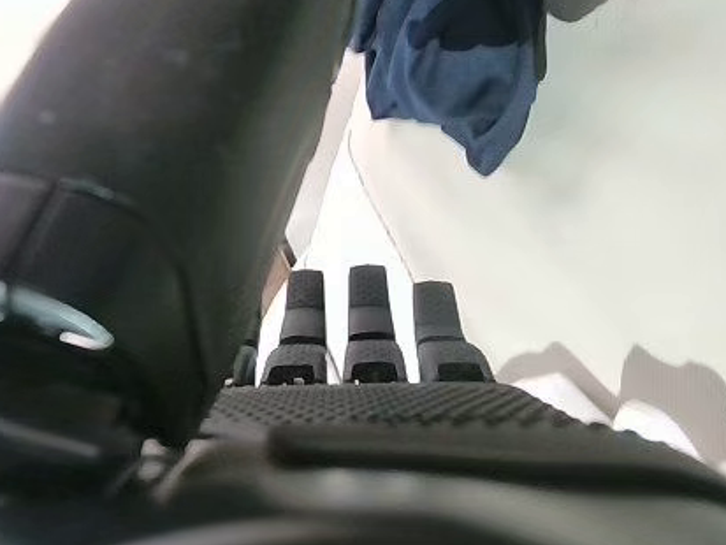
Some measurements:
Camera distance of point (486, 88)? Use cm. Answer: 36.5 cm
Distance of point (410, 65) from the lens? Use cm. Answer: 35.7 cm
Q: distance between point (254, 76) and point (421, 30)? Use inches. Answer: 12.4 in
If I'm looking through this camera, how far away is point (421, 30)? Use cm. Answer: 34.5 cm
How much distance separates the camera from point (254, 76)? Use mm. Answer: 62 mm
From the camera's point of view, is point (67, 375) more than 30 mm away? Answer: Yes
